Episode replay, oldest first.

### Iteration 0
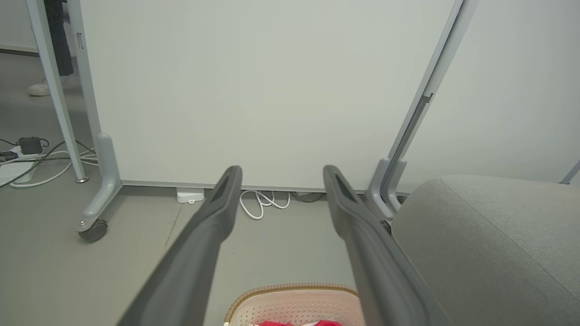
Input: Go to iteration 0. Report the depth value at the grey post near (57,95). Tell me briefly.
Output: Looks like 25.0 inches.

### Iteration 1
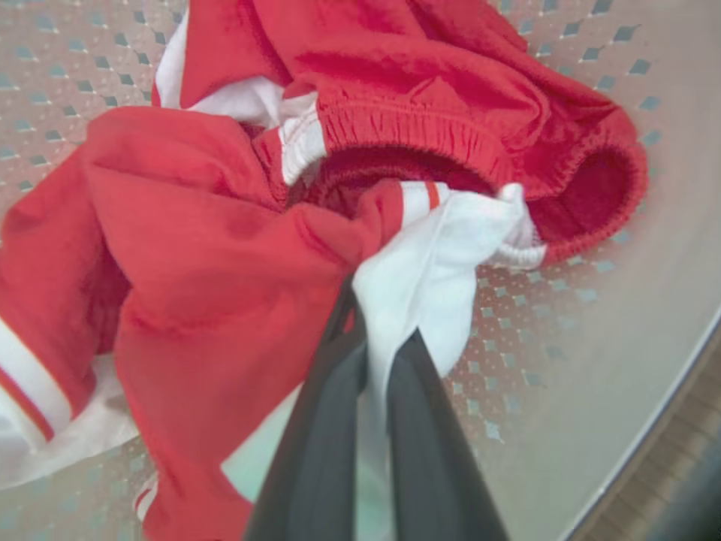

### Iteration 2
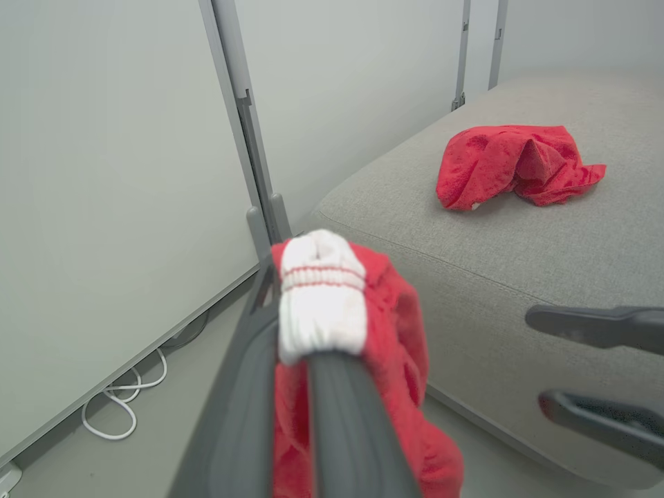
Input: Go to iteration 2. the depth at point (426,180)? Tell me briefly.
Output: The camera is 21.6 inches from point (426,180).
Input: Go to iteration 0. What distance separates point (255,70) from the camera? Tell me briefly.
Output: It's about 23.8 inches away.
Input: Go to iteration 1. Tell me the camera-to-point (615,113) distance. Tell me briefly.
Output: Around 4.8 inches.
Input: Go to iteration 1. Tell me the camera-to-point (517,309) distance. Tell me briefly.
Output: About 5.7 inches.
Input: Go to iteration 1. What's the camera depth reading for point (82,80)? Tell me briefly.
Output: Roughly 6.0 inches from the viewpoint.
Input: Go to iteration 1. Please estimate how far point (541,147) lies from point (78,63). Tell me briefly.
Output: About 7.4 inches, straight-line.
